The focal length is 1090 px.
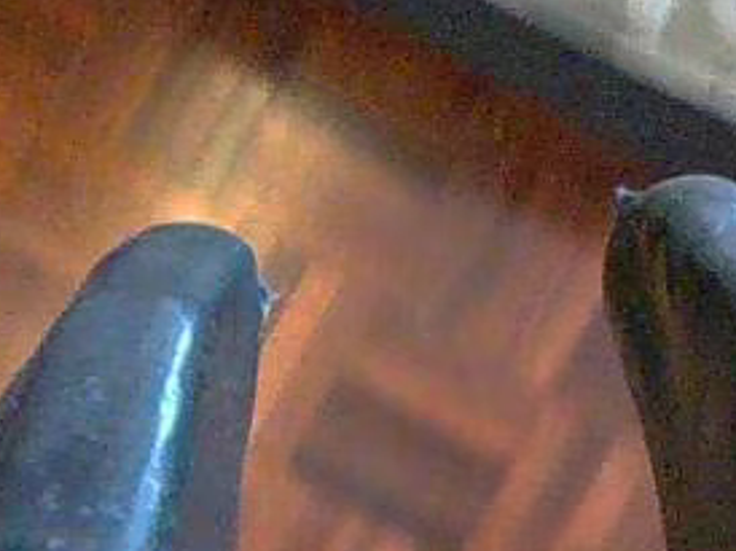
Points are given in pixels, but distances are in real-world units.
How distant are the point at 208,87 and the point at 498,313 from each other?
0.772ft

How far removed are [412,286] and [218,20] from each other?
21.1 centimetres

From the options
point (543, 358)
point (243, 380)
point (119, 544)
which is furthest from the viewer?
point (543, 358)

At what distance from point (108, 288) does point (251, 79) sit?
64.3 centimetres

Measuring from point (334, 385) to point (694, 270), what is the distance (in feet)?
1.999

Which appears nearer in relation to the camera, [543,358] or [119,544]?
[119,544]

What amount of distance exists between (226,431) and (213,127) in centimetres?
64.4

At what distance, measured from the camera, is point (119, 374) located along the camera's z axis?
6.7 cm

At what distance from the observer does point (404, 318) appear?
682 mm

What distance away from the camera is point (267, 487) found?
682 mm

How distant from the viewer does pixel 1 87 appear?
722 mm

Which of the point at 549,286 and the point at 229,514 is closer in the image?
the point at 229,514

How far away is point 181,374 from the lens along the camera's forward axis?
6.9 cm

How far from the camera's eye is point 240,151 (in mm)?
703

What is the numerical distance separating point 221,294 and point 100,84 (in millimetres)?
666

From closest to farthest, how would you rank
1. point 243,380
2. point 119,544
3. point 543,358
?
point 119,544, point 243,380, point 543,358

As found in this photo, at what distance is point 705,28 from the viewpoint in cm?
51.3

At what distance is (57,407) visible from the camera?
65 millimetres

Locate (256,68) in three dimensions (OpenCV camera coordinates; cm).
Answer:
(-7.0, -13.0, 70.5)

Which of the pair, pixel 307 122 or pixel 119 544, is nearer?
pixel 119 544

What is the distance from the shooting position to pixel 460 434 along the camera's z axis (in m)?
0.672

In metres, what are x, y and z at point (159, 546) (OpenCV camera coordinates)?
(-0.012, 0.015, 0.060)

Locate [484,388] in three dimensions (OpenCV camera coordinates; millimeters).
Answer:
(74, 72, 674)
